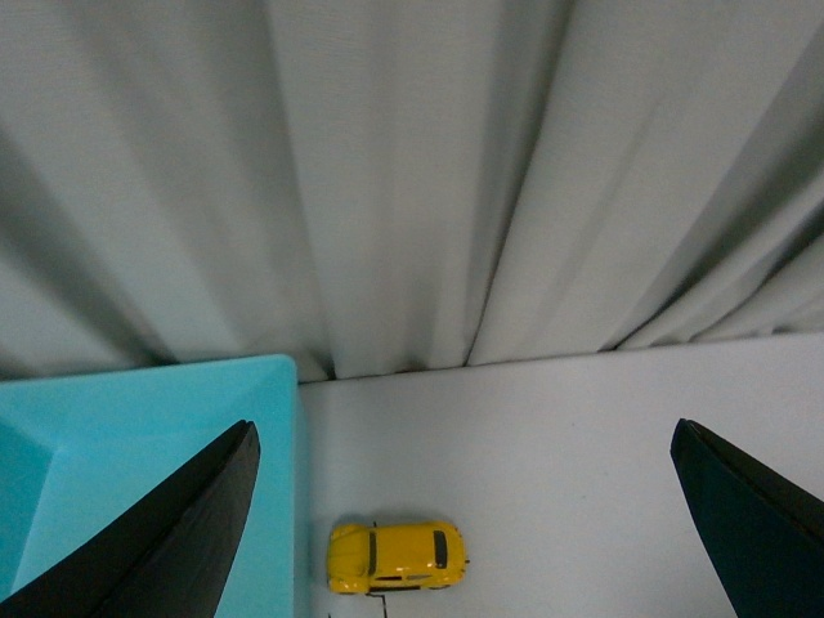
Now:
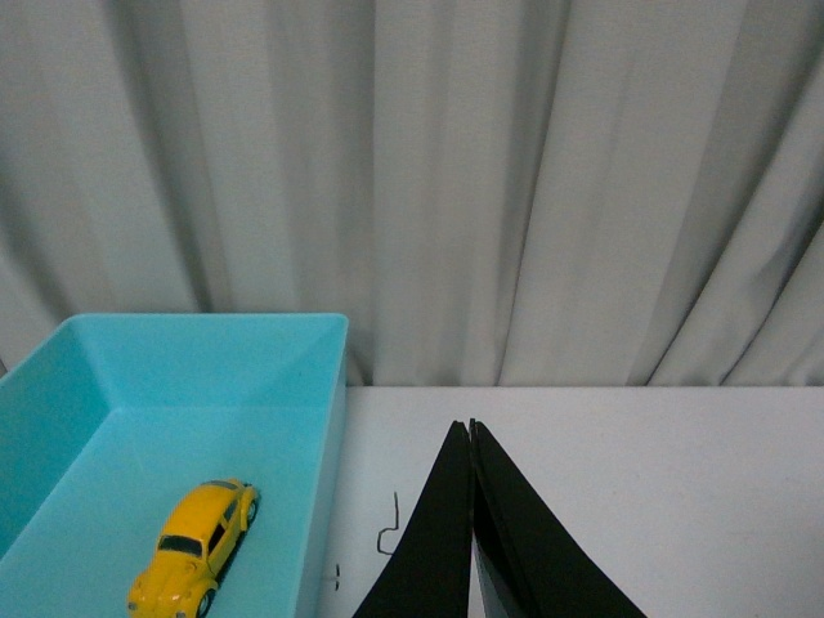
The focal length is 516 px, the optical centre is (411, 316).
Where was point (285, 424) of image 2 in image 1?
hidden
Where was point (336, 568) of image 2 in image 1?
[328, 615]
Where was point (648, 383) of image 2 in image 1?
[618, 347]
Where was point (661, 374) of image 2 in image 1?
[636, 339]
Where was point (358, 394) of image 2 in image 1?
[319, 390]
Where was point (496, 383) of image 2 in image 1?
[466, 362]
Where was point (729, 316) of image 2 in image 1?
[717, 295]
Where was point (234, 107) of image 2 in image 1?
[85, 171]
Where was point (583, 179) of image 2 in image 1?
[574, 209]
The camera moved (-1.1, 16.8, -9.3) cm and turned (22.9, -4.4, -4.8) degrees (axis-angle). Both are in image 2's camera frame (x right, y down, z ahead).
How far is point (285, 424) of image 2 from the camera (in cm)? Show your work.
Same point in image 1: hidden, so can't triangulate
Depth ≈ 46.8 cm
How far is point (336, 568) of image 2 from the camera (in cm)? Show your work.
Same point in image 1: (328, 615)
Lens distortion: small
With the camera's turn undone = (328, 615) rotated by (-22.9, 4.4, 4.8) degrees = (296, 979)
Parallax in y = 979 - 568 = 411 px
Pixels from centre = 979 - 316 = 663 px
Depth = (focal length × move down - pixels from centre × move ahead) / parallax = (516 × 16.8 - 663 × (-9.3)) / 411 = (8668.8 - (-6165.9)) / 411 = 14834.7 / 411 = 36.1 cm
